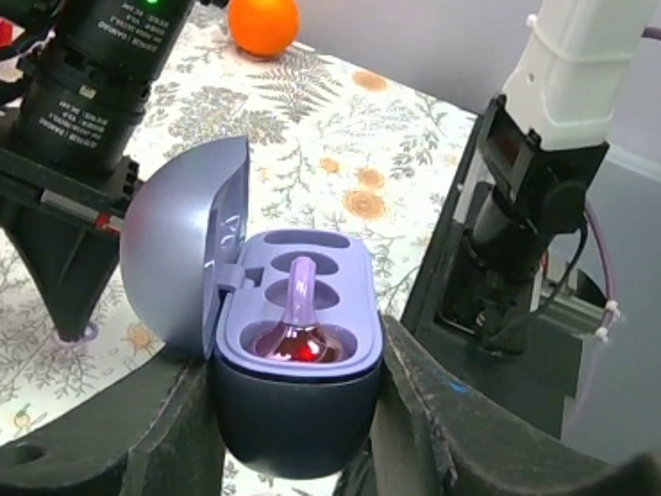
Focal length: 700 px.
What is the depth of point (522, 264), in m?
0.549
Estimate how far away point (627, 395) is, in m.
0.524
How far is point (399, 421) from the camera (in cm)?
9.8
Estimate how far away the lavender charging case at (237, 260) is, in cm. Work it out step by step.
Actual size ≈ 5.5 cm
Opposite edges: (170, 160), (362, 445)
Size in pixels = sqrt((362 - 170)^2 + (445 - 160)^2) = 344 px
Distance = focal length * actual size / size in pixels = 700 * 5.5 / 344 = 11.2 cm
